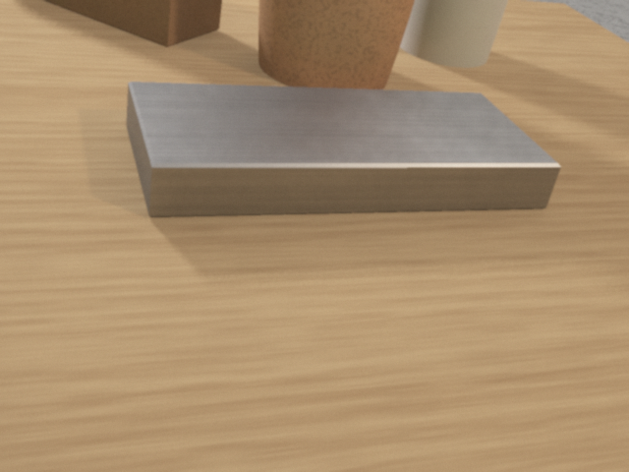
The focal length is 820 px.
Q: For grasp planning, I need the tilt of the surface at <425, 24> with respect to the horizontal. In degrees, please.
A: 87
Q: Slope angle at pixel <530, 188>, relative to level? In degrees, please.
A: 90
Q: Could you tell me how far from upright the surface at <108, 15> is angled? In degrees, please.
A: 0
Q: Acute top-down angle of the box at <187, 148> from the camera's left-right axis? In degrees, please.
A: 17
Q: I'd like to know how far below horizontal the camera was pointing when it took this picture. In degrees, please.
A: 32
